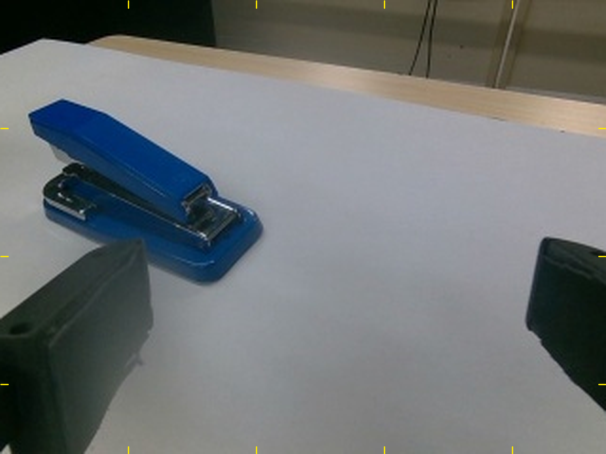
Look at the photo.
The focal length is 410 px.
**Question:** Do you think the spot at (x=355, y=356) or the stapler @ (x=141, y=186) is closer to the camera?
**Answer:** spot at (x=355, y=356)

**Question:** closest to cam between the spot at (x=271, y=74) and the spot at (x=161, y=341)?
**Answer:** spot at (x=161, y=341)

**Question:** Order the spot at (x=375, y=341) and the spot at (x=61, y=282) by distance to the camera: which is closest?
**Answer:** spot at (x=61, y=282)

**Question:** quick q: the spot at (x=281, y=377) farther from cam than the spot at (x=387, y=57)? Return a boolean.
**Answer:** false

